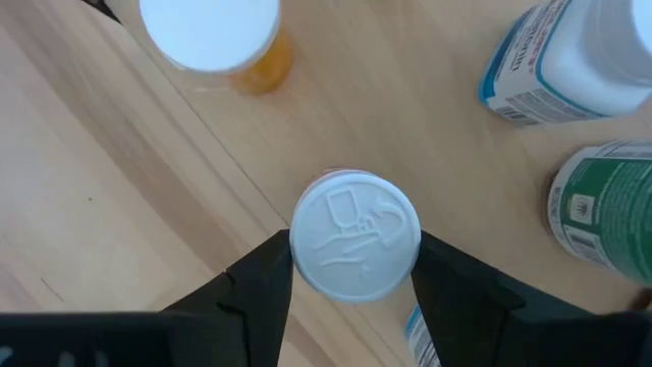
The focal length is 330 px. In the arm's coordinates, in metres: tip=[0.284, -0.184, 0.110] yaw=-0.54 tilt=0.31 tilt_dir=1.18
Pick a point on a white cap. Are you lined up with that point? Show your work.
White cap: at (354, 228)
Going straight down, the gripper lands at: (354, 242)
Gap right in the image ≈ -0.001 m
Gap up in the image ≈ 0.007 m
Image right, in the arm's axes = (cos(yaw), sin(yaw)) = (cos(-0.54), sin(-0.54)) = (0.858, -0.514)
Image up, in the arm's axes = (-sin(yaw), cos(yaw)) = (0.514, 0.858)
Move = gap right × image right + gap up × image up = -0.001 × (0.858, -0.514) + 0.007 × (0.514, 0.858) = (0.003, 0.007) m
New position = tip + move = (0.284, -0.184) + (0.003, 0.007) = (0.287, -0.177) m
Length of the move = √(0.003² + 0.007²) = 0.008 m
Lined up (within 0.02 m)? 0.008 < 0.02, so yes
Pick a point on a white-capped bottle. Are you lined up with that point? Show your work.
White-capped bottle: at (568, 71)
Going straight down, the gripper lands at: (354, 242)
Gap right in the image ≈ 0.071 m
Gap up in the image ≈ 0.057 m
Image right, in the arm's axes = (cos(yaw), sin(yaw)) = (cos(-0.54), sin(-0.54)) = (0.858, -0.514)
Image up, in the arm's axes = (-sin(yaw), cos(yaw)) = (0.514, 0.858)
Move = gap right × image right + gap up × image up = 0.071 × (0.858, -0.514) + 0.057 × (0.514, 0.858) = (0.090, 0.012) m
New position = tip + move = (0.284, -0.184) + (0.090, 0.012) = (0.374, -0.172) m
Length of the move = √(0.090² + 0.012²) = 0.091 m
Lined up (within 0.02 m)? 0.091 ≥ 0.02, so no
